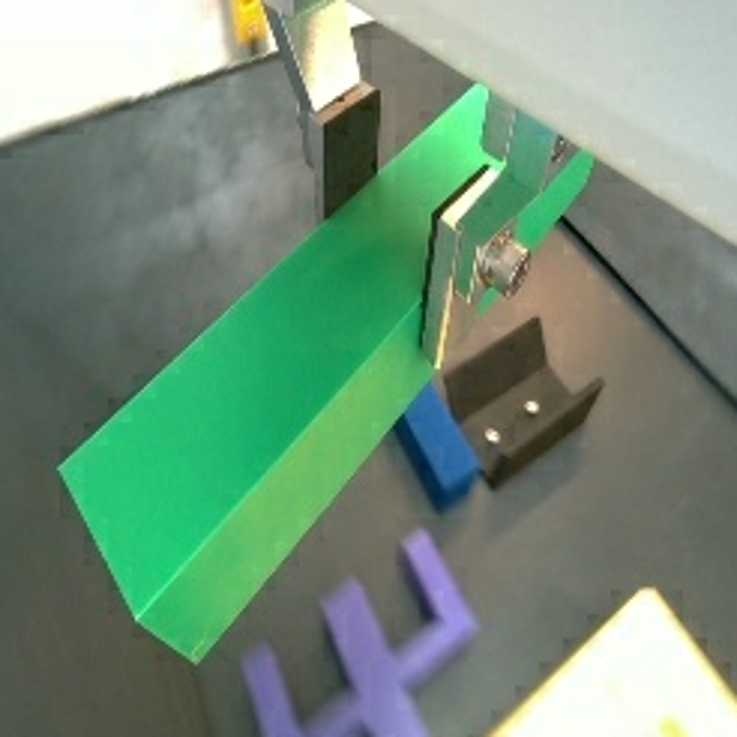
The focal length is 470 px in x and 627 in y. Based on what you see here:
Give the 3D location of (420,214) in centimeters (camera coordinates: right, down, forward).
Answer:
(1.8, -4.0, 16.2)

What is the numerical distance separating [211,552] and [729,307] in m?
0.56

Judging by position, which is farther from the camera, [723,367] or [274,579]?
[723,367]

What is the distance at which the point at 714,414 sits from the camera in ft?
1.55

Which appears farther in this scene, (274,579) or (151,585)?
(274,579)

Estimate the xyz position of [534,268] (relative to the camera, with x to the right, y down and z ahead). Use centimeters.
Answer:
(20.1, -9.1, 57.1)

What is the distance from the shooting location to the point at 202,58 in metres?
0.54

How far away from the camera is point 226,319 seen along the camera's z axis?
0.14 metres

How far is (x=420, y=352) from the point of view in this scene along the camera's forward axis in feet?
0.52

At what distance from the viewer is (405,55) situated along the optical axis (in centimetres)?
82.4

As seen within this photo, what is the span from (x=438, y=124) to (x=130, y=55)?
46.6 centimetres

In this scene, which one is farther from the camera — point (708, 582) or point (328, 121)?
point (708, 582)

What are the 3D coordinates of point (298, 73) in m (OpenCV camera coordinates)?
(-0.021, -0.065, 0.137)

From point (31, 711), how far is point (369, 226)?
11.06 inches

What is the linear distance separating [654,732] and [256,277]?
1.440 ft

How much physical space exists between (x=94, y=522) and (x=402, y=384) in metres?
0.09

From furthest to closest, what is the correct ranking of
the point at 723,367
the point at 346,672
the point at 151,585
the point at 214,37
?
1. the point at 214,37
2. the point at 723,367
3. the point at 346,672
4. the point at 151,585

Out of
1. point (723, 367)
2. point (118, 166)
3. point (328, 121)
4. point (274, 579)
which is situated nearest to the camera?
point (328, 121)

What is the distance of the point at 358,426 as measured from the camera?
0.14 metres

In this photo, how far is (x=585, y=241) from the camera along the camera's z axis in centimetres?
59.3

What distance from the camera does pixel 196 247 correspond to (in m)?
0.48

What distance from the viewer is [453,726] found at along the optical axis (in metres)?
0.34

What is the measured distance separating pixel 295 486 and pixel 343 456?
0.02 meters
